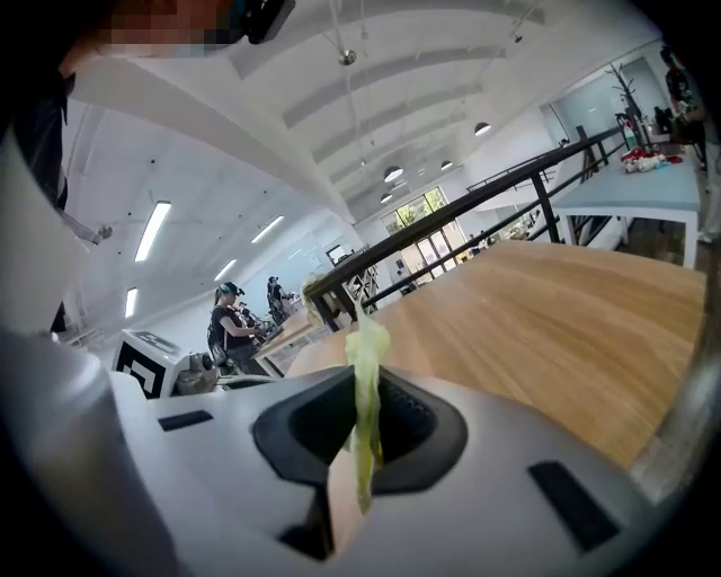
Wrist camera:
Prompt: Depth-wise, which is further back, the point at (463, 191) or the point at (231, 239)?
Response: the point at (463, 191)

Prompt: Is the point at (385, 314) farther from the camera than the point at (224, 180), or is it the other way around?
Response: the point at (224, 180)

Prompt: Could you estimate how far the point at (461, 187) is from the camera?
Response: around 18.8 feet

Prompt: distance from camera to the point at (305, 143)?
Response: around 9.3 feet

Prompt: Need depth of the point at (299, 327) from the camera.
Response: around 4.4 feet

